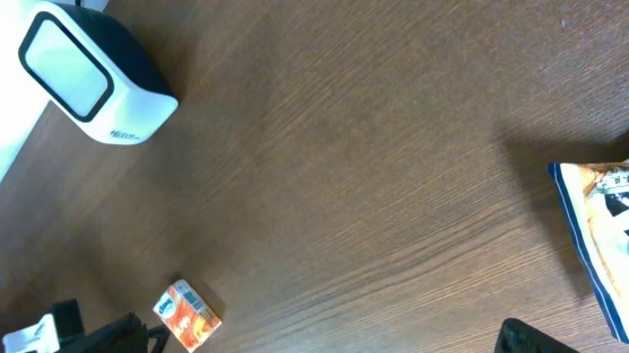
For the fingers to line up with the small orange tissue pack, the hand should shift 6.5 in to the left.
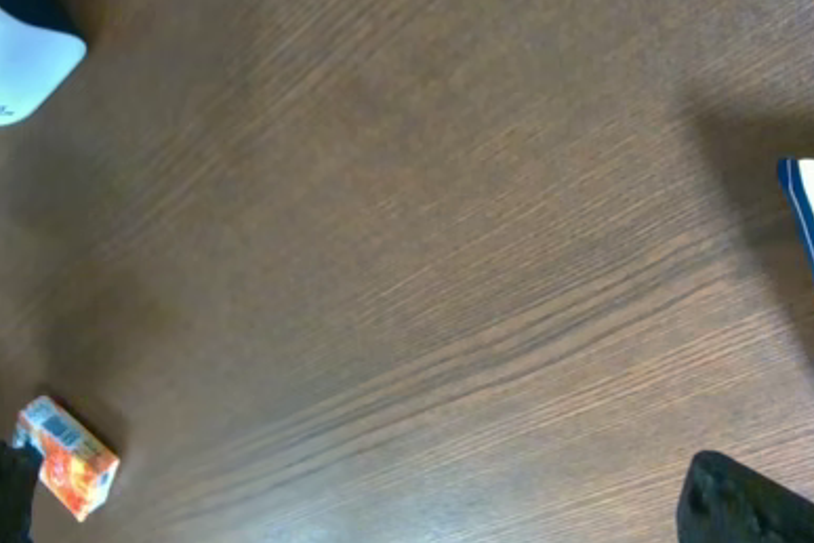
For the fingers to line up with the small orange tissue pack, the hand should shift 7.3 in to the left.
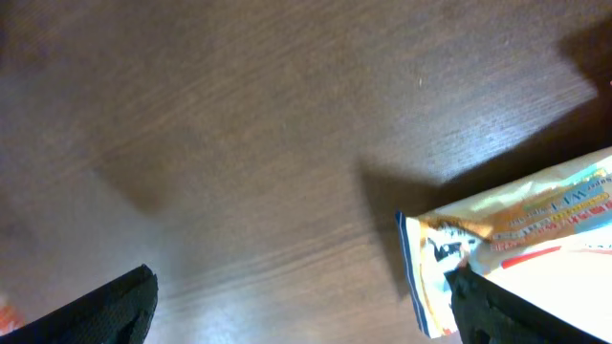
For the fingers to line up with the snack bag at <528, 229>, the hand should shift 6.2 in to the right.
